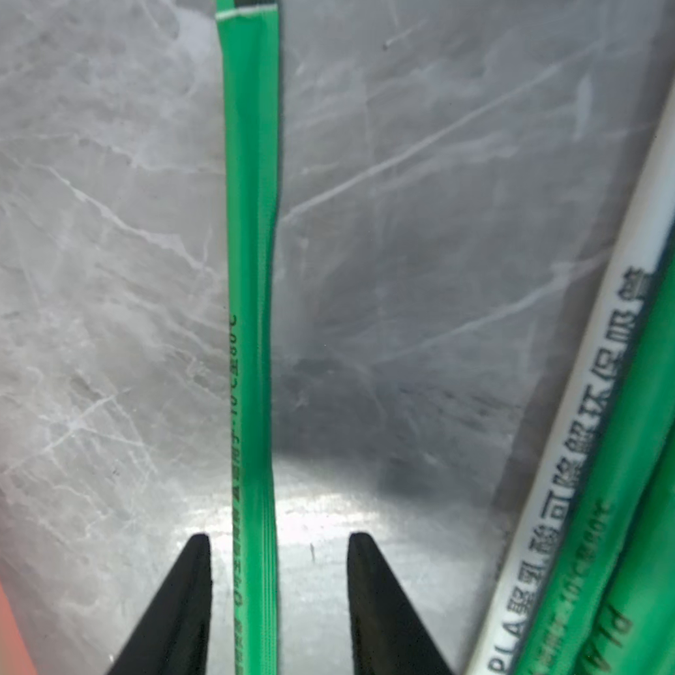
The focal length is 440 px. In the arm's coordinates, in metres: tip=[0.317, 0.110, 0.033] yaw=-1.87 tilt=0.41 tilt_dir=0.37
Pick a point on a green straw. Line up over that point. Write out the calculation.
Green straw: at (247, 16)
Going straight down, the gripper lands at: (303, 506)
Offset right in the picture ≈ -0.013 m
Offset up in the picture ≈ 0.110 m
Picture right, in the arm's axes = (cos(yaw), sin(yaw)) = (cos(-1.87), sin(-1.87)) = (-0.295, -0.956)
Picture up, in the arm's axes = (-sin(yaw), cos(yaw)) = (0.956, -0.295)
Move = offset right × picture right + offset up × picture up = -0.013 × (-0.295, -0.956) + 0.110 × (0.956, -0.295) = (0.109, -0.020) m
Goal = tip + move = (0.317, 0.110) + (0.109, -0.020) = (0.426, 0.090) m
Distance to move = √(0.109² + (-0.020)²) = 0.111 m
Lined up before moving (within 0.02 m)? 0.111 ≥ 0.02, so no
